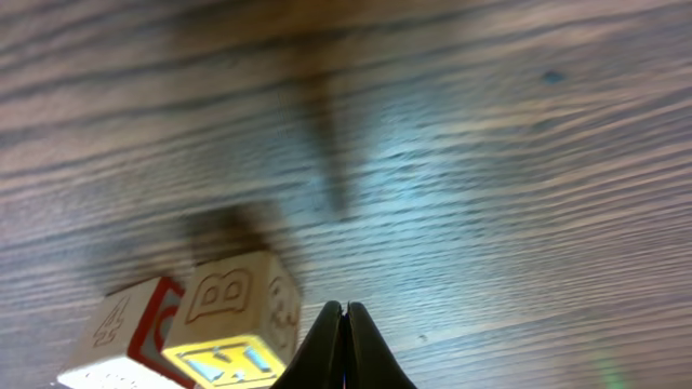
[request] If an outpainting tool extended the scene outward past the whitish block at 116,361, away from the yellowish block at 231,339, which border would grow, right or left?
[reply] left
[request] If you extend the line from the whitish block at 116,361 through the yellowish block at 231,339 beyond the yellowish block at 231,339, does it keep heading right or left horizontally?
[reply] right
